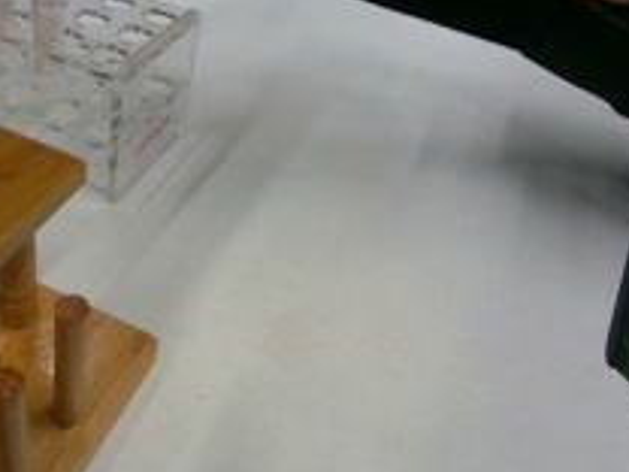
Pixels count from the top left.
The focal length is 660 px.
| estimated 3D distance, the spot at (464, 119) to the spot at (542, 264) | 134 millimeters |
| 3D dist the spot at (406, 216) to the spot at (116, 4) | 189 millimeters |
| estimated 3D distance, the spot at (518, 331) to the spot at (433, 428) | 77 millimeters |
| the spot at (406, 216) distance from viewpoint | 363 millimeters |
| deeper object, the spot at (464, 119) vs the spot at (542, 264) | The spot at (464, 119) |
